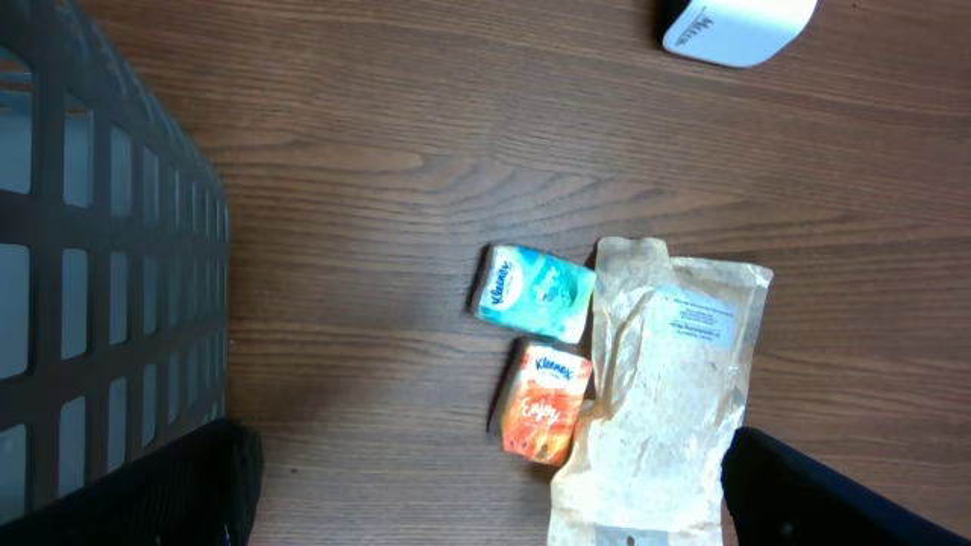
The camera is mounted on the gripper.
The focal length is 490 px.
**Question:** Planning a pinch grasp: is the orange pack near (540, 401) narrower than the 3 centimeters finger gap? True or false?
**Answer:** False.

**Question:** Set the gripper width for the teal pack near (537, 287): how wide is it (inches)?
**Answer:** 2.0 inches.

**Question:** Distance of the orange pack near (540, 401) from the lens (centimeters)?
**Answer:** 33.2 centimeters.

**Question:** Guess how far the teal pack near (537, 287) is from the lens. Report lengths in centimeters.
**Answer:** 32.8 centimeters.

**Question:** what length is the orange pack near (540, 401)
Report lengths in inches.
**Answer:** 2.9 inches.

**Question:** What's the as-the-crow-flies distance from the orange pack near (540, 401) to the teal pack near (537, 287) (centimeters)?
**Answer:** 7.7 centimeters.

